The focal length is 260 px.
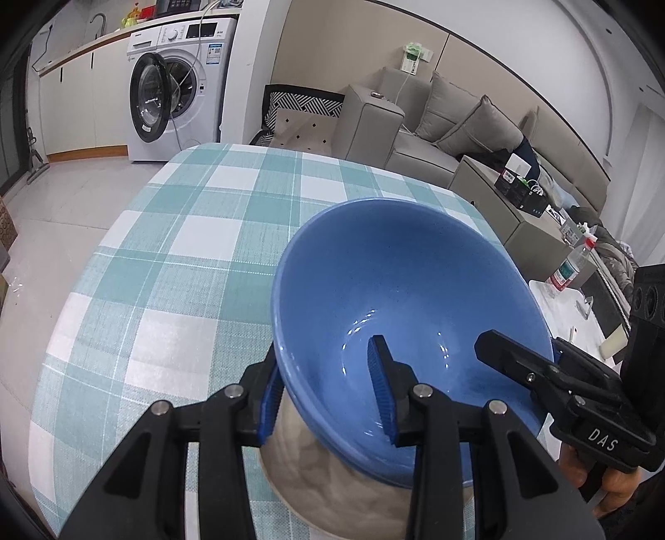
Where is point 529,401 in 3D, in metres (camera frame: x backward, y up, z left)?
(-0.101, -0.073, -0.115)

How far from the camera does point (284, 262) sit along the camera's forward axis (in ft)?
0.36

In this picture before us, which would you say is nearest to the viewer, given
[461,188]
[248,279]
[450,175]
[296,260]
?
[296,260]

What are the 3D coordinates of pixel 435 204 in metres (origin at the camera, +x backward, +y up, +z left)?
(-0.489, 0.151, -0.219)

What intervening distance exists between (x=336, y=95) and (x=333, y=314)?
1738mm

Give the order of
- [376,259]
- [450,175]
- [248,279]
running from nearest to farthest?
[376,259], [248,279], [450,175]

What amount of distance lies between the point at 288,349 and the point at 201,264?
0.20 m

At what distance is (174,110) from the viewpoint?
913mm

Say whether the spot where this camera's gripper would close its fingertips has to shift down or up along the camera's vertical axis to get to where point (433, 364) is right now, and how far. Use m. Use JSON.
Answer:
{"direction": "down", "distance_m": 0.029}

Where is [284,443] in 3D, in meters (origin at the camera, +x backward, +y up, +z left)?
(-0.141, -0.110, 0.031)

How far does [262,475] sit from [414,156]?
1.19m

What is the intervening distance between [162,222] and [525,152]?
1727 millimetres

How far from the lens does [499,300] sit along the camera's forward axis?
156 millimetres

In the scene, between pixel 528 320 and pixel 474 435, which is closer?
pixel 474 435

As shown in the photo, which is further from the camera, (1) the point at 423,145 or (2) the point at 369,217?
(1) the point at 423,145

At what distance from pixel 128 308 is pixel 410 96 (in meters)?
1.73

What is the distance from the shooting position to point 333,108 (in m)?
1.46

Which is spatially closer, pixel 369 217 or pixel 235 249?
pixel 369 217

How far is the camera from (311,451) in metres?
0.14

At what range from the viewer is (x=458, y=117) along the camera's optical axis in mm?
1176

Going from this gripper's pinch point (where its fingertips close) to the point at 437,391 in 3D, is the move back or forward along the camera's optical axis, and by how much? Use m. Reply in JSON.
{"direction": "back", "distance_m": 0.055}

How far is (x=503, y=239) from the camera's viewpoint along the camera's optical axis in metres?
0.61

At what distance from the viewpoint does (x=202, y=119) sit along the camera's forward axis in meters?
1.00

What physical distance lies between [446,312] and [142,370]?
9.83 inches

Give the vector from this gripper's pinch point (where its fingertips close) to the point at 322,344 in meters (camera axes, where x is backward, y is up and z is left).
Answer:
(-0.013, -0.005, 0.005)

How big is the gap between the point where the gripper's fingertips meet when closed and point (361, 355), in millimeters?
45

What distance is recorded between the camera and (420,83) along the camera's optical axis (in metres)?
1.19
